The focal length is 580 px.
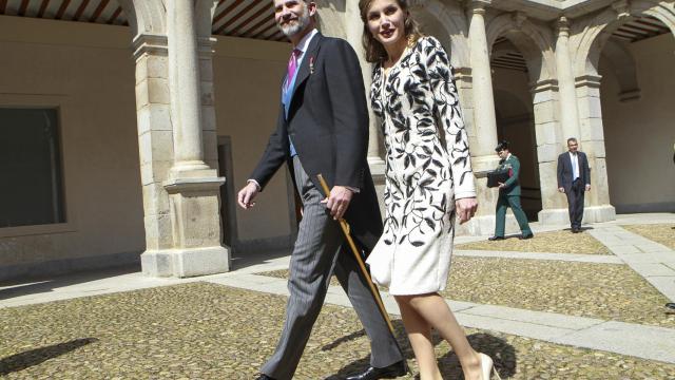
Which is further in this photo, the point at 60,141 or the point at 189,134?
the point at 60,141

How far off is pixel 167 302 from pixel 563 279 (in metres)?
3.68

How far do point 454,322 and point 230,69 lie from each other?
11156 millimetres

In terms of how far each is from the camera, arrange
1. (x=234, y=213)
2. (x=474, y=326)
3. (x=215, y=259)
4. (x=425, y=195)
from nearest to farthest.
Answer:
1. (x=425, y=195)
2. (x=474, y=326)
3. (x=215, y=259)
4. (x=234, y=213)

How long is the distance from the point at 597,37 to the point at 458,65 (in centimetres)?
410

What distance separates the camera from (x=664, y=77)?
16.0m

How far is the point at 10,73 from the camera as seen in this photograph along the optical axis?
10273mm

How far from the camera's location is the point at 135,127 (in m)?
11.3

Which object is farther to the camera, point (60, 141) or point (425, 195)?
point (60, 141)

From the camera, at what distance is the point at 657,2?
12.5 meters

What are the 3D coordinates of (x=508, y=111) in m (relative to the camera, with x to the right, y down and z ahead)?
(5.92, -2.71, 20.00)

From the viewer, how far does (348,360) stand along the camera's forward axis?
305 cm

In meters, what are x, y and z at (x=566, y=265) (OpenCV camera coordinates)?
(2.42, 0.79, 6.10)

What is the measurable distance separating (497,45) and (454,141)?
1419 cm

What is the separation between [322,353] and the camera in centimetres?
324

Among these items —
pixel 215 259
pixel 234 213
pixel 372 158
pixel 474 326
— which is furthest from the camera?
pixel 234 213

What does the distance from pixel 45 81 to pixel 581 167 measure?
965cm

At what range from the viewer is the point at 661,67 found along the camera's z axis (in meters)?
16.1

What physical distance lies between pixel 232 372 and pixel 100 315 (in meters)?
2.57

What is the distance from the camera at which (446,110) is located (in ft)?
7.00

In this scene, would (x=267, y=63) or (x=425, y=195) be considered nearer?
(x=425, y=195)

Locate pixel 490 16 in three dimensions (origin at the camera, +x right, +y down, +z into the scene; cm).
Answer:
(328, -371, 1239)

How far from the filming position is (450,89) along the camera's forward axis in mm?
2170
